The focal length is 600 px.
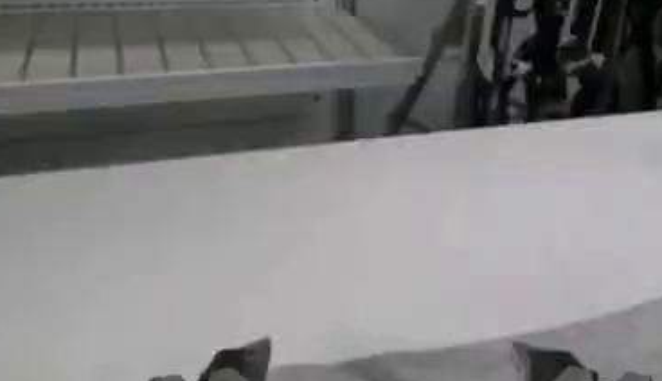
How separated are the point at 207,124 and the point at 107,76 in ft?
1.373

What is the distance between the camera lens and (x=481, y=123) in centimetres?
108.1

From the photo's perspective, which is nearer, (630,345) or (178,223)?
(630,345)

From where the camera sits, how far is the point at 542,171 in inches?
17.50

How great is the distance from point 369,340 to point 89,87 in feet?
2.005

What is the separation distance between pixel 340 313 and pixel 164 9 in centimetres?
91.7

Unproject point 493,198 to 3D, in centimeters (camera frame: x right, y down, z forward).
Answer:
(11.2, 0.6, 40.5)

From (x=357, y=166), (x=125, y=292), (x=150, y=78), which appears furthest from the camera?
(x=150, y=78)

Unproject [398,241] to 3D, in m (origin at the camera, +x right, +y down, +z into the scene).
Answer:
(0.041, 0.031, 0.356)

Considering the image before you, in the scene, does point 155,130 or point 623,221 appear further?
point 155,130

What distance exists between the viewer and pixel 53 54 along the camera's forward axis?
84.3 centimetres

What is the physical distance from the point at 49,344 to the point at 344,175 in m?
0.223

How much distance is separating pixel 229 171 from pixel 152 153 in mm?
805

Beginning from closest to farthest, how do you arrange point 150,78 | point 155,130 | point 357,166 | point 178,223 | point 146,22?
1. point 178,223
2. point 357,166
3. point 150,78
4. point 146,22
5. point 155,130

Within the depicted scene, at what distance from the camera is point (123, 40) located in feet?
2.999

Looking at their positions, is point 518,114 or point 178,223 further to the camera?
point 518,114

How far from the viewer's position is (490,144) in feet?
1.586

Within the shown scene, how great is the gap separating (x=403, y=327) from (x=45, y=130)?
39.10 inches

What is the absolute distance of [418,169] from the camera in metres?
0.439

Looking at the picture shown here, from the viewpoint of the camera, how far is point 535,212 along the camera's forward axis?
15.35 inches

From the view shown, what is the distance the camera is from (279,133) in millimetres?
1247

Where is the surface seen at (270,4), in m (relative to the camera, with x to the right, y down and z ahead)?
(-0.112, -0.350, 1.138)

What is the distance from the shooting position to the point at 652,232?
37.5 centimetres
